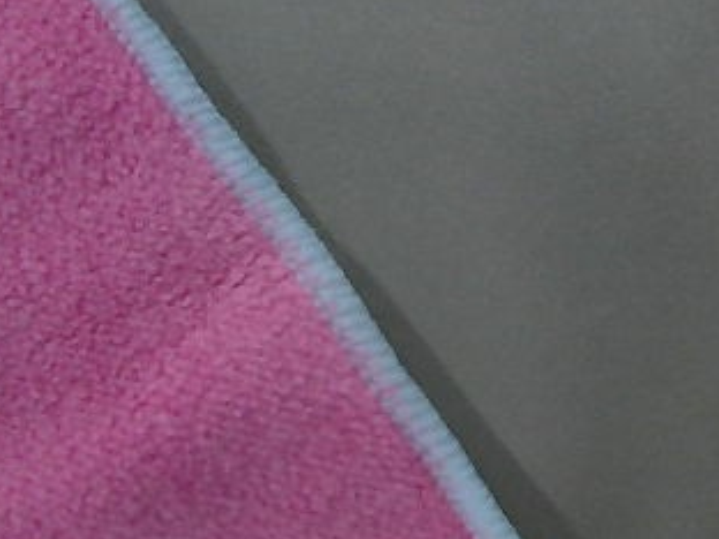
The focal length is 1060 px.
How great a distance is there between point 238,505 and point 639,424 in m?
0.067

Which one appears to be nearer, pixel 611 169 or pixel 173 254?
pixel 611 169

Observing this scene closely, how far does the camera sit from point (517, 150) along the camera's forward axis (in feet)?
0.544

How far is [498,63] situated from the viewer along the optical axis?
166 mm

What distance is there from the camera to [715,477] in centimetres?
15.9

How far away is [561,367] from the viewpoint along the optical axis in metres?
0.166

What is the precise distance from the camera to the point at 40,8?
18.8cm

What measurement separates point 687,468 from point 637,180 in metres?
0.045

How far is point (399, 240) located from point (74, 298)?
0.058 meters

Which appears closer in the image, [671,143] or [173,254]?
[671,143]

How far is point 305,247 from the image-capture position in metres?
0.176

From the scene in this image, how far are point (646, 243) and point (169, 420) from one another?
84mm

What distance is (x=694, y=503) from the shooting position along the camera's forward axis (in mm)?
160

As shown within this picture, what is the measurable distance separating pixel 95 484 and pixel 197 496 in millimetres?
18

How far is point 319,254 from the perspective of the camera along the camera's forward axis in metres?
0.176

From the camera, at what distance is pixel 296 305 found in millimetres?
176

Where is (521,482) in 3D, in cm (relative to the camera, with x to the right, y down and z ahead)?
(2.6, 3.4, 16.8)

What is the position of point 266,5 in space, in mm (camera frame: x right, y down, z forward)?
(-15, -44, 177)

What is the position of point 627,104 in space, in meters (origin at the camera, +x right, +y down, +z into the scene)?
(0.041, -0.026, 0.160)
